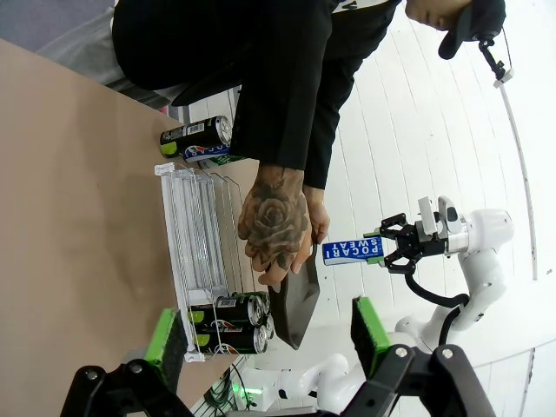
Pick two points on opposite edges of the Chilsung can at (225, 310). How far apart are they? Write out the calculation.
True size ≈ 5.3 cm
Edge pixels: (225, 297), (226, 326)
Apparent size = √((226 − 225)² + (326 − 297)²) = 29 px
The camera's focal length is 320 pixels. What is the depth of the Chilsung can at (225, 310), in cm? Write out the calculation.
Depth = focal length × true size / apparent size = 320 × 5.3 / 29 = 58.5 cm
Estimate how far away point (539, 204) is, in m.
1.715
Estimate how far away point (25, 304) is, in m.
0.256
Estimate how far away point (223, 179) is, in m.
0.795
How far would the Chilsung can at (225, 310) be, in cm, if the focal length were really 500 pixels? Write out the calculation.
Depth = focal length × true size / apparent size = 500 × 5.3 / 29 = 91.4 cm
